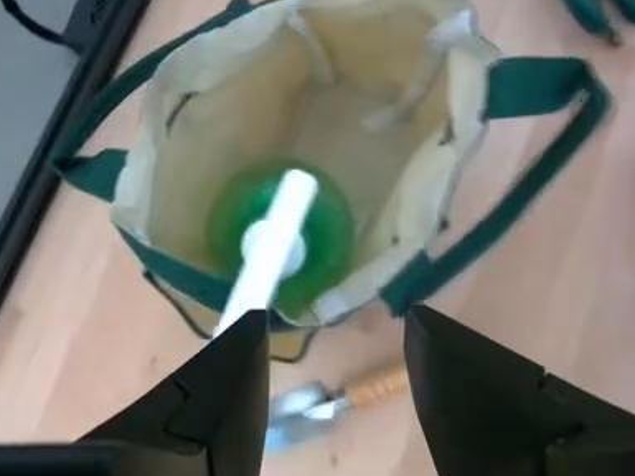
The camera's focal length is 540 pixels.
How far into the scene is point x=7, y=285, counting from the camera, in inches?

15 inches

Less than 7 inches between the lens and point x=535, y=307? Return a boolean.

false

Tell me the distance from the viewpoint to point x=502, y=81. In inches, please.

9 inches

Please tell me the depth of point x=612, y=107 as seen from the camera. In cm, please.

37 centimeters

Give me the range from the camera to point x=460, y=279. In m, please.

0.36 meters

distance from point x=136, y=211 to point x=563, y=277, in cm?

27 centimeters

